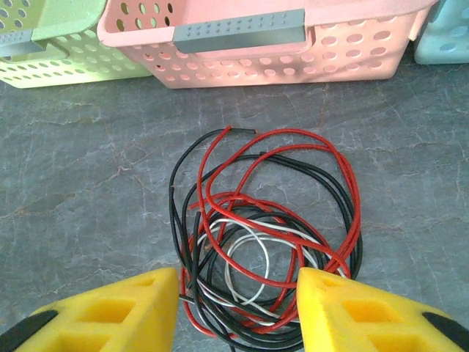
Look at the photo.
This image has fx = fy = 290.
Q1. Are your fingers closer to the green basket seen at (66, 62) or the blue basket seen at (446, 37)?
A1. closer: the blue basket

